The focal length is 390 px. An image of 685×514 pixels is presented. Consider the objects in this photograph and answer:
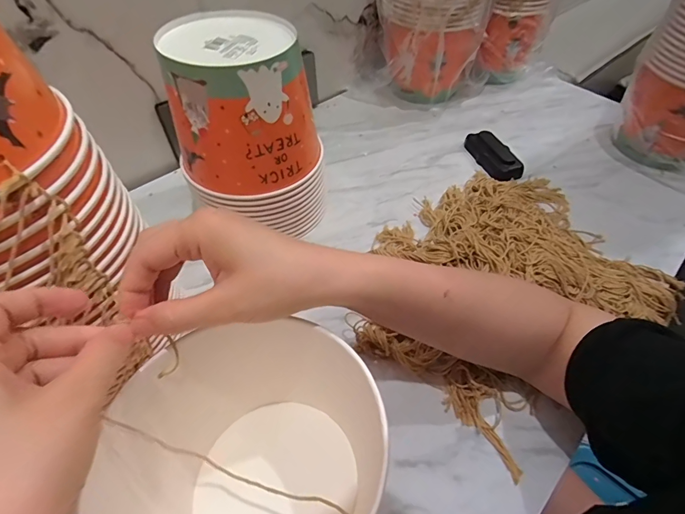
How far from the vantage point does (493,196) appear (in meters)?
0.512

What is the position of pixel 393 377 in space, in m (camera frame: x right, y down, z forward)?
(0.053, 0.122, 0.395)

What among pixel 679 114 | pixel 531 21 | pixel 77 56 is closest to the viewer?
pixel 77 56

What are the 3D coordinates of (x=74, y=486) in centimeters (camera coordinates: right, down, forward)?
(-11.2, 9.7, 17.7)

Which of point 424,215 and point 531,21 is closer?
point 424,215

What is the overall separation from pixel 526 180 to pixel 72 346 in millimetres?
564

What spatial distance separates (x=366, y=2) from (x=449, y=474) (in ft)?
2.319

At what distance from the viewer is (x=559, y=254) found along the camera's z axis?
0.426 metres

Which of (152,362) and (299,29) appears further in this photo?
(299,29)

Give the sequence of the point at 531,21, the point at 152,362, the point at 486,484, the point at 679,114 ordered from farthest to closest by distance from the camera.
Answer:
the point at 531,21
the point at 679,114
the point at 486,484
the point at 152,362

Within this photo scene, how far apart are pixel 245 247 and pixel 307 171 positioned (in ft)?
0.776

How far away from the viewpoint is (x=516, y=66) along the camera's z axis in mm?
723

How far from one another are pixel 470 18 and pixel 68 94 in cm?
53.8

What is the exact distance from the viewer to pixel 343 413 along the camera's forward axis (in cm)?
35.9

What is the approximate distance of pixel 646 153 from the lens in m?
0.573

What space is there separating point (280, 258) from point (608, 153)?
2.049 ft

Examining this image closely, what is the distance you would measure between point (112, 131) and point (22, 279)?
313mm

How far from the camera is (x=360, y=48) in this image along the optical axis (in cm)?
71.1

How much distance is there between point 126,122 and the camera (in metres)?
0.516

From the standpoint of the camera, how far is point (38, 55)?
433 millimetres

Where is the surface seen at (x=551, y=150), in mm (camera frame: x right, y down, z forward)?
(345, -175, 618)

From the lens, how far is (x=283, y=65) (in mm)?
372

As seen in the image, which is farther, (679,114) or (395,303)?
(679,114)
